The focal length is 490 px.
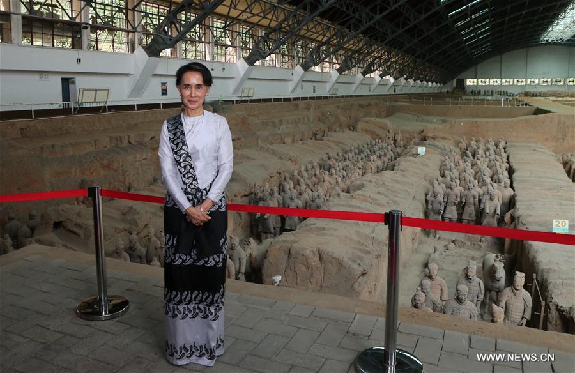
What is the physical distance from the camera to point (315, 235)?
22.4 feet

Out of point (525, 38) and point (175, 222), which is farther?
point (525, 38)

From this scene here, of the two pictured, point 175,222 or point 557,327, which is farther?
point 557,327

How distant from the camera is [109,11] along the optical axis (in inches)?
672

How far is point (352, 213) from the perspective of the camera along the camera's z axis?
9.75 ft

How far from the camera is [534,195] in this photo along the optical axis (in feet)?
32.9

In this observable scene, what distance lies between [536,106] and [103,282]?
72.7ft

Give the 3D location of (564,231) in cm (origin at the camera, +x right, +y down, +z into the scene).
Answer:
(399, 65, 702)

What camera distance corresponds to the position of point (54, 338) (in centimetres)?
312

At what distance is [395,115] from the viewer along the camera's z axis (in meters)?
24.9

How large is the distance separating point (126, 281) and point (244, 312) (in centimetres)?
118

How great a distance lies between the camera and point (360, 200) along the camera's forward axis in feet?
30.0

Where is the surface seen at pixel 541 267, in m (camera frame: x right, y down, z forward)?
(3.37, 1.08, 6.45)

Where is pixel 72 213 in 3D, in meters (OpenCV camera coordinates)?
(-3.50, 0.44, 7.93)

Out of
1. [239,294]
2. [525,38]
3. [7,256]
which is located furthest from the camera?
[525,38]

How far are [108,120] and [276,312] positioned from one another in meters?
10.4

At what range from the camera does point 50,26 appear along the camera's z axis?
48.5ft

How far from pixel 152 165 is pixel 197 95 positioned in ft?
30.6

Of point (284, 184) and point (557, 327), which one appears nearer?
point (557, 327)

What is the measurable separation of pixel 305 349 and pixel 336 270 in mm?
3019

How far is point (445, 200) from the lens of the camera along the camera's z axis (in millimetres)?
10875

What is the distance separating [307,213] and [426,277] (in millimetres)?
4211

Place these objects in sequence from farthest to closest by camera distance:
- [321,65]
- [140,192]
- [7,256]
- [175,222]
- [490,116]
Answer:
[321,65] > [490,116] > [140,192] > [7,256] > [175,222]
